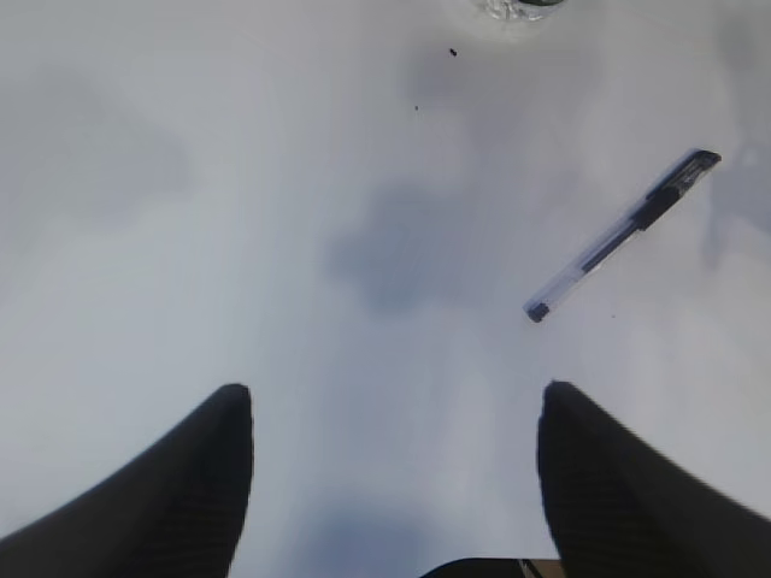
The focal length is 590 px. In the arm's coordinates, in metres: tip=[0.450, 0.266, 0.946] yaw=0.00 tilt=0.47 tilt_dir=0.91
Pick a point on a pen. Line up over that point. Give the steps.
Pen: at (700, 161)
Where the gripper would land: (285, 334)
Error right in the picture ≈ 0.238 m
Error up in the picture ≈ 0.095 m
Picture right, in the arm's axes = (cos(yaw), sin(yaw)) = (cos(0.00), sin(0.00)) = (1.000, 0.000)
Picture up, in the arm's axes = (-sin(yaw), cos(yaw)) = (0.000, 1.000)
Move = error right × picture right + error up × picture up = 0.238 × (1.000, 0.000) + 0.095 × (0.000, 1.000) = (0.238, 0.095) m
New position = tip + move = (0.450, 0.266) + (0.238, 0.095) = (0.688, 0.361) m
Length of the move = √(0.238² + 0.095²) = 0.256 m
Already lined up (within 0.02 m)? 0.256 ≥ 0.02, so no
